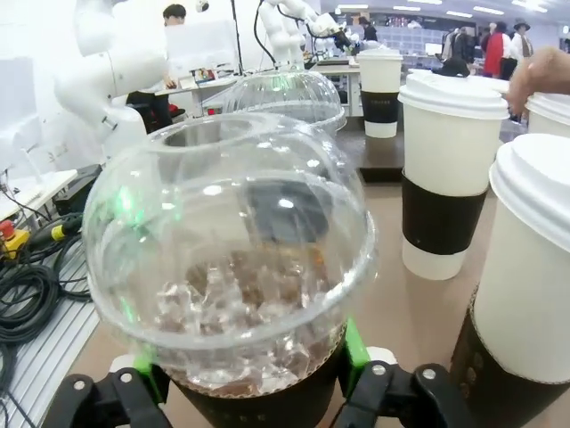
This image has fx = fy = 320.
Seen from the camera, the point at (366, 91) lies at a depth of 55.5 centimetres.
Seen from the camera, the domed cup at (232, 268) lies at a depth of 8.7 centimetres.
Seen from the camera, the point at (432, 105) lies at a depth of 19.0 centimetres.
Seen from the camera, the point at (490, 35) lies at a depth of 438.6 centimetres.
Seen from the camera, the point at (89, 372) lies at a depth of 20.9 centimetres.
